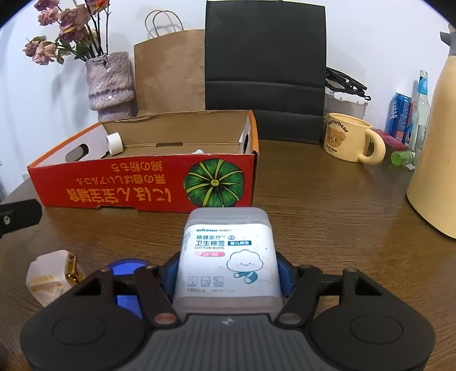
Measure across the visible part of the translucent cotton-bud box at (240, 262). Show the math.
Actual size ≈ 5.4 cm
Opposite edges: (178, 262), (277, 263)
Size in the image = sqrt((277 - 178)^2 + (263 - 262)^2) = 99 px
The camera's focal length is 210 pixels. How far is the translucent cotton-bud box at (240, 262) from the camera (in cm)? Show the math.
Depth = focal length * actual size / size in the image = 210 * 5.4 / 99 = 11.5 cm
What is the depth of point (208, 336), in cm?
4.9
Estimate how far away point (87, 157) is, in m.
0.335
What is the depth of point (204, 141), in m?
0.406
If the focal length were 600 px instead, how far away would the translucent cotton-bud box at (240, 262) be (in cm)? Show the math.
Depth = focal length * actual size / size in the image = 600 * 5.4 / 99 = 32.7 cm
